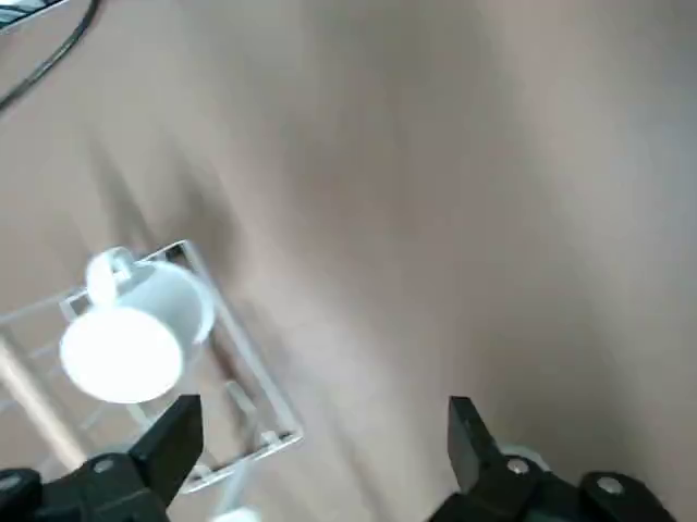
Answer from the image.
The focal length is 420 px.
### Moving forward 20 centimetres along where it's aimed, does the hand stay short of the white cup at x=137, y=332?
no

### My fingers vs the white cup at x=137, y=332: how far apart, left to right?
left 11.8 centimetres

